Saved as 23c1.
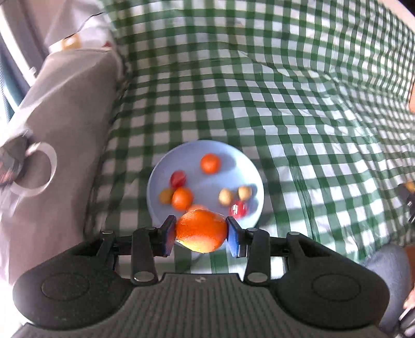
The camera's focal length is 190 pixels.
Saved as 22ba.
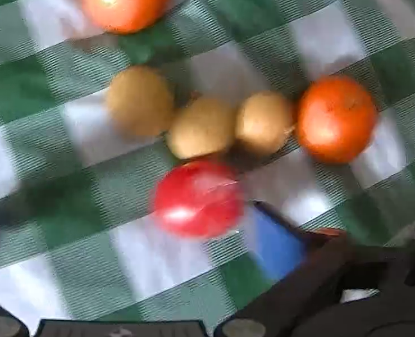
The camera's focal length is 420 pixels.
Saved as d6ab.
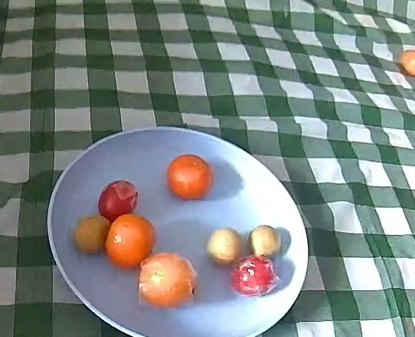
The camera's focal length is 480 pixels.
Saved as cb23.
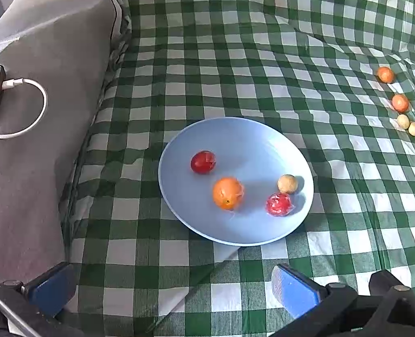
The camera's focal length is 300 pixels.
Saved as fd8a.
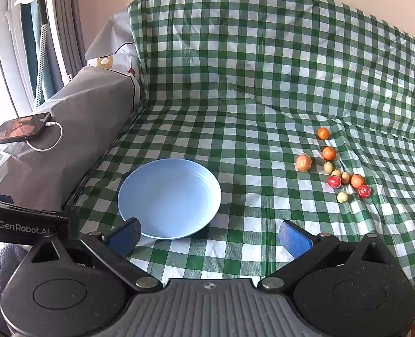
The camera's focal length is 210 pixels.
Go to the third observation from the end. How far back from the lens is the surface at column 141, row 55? 20.2 inches
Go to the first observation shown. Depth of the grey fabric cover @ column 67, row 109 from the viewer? 10.2 inches
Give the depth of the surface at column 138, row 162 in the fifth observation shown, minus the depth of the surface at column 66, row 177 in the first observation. 10.0 inches
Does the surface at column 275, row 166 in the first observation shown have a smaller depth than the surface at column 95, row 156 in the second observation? no
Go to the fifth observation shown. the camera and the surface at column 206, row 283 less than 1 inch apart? no
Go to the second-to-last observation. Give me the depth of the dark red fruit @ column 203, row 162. 14.9 inches
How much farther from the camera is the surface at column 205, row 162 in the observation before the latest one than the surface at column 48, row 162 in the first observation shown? 6.6 inches
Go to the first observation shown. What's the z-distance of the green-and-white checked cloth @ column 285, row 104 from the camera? 17.9 inches
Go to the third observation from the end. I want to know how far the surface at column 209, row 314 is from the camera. 12.7 inches
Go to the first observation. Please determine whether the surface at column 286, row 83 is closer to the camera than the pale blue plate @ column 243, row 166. no
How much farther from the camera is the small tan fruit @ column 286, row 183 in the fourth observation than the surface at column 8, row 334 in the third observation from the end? 3.8 inches
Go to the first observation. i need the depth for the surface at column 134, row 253 2.9 inches
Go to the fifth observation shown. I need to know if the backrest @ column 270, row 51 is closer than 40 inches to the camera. yes
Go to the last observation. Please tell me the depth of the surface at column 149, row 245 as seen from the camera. 13.3 inches
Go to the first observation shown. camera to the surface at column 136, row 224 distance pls 12.1 inches
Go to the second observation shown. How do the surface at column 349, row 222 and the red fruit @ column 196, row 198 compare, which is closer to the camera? the red fruit @ column 196, row 198
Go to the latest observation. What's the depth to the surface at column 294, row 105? 25.6 inches
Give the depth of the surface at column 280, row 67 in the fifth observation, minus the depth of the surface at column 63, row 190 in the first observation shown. 15.2 inches
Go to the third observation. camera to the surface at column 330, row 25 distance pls 24.9 inches
